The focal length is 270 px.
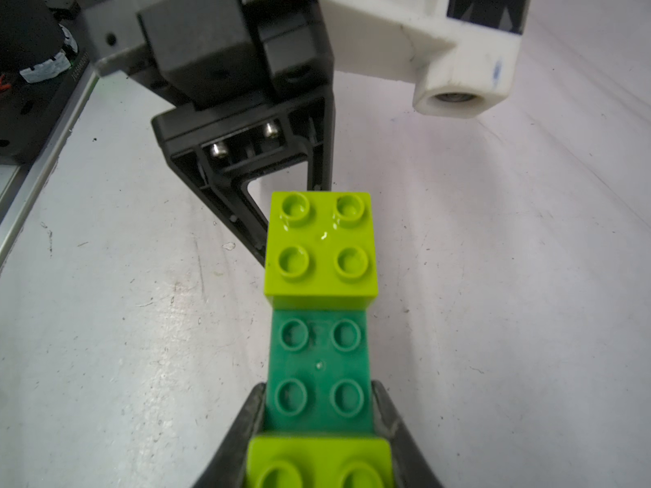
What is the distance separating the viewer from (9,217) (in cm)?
16.8

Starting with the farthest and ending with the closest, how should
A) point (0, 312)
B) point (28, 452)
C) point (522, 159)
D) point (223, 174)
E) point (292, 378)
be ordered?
point (522, 159) → point (0, 312) → point (28, 452) → point (223, 174) → point (292, 378)

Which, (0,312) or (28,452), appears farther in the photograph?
(0,312)

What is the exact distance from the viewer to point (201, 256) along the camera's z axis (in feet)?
0.565

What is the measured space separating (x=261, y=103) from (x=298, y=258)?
0.174ft

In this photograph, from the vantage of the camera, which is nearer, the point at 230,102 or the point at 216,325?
the point at 230,102

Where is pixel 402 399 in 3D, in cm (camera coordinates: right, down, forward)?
(4.3, 8.1, 15.3)

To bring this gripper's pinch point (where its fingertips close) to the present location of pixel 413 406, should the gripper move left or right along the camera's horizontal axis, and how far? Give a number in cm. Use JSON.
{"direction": "right", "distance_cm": 5.0}

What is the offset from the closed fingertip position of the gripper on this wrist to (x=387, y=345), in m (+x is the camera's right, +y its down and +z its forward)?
(0.038, 0.006, 0.069)

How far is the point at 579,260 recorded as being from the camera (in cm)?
20.4

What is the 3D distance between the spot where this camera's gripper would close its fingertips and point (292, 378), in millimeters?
28

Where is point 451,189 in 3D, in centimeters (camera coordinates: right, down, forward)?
(9.9, -4.0, 21.9)

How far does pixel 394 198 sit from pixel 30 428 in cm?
24.0

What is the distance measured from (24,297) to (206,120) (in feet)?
0.519

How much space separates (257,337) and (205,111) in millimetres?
113

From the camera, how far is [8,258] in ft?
0.520

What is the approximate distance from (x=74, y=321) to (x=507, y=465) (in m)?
0.246

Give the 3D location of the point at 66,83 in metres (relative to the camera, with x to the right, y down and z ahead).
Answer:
(-0.208, -0.120, 0.213)

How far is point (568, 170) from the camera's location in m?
0.240

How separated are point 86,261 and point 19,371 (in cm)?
5.9

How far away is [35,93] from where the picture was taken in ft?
0.669

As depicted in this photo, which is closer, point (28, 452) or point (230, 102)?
point (230, 102)

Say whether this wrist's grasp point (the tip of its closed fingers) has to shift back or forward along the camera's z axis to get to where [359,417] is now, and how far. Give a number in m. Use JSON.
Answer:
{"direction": "back", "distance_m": 0.021}

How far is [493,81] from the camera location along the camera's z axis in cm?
10.6

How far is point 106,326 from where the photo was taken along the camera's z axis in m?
0.150

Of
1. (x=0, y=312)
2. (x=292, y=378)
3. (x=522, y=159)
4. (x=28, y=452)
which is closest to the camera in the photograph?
(x=292, y=378)

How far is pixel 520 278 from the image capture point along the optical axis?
0.634ft
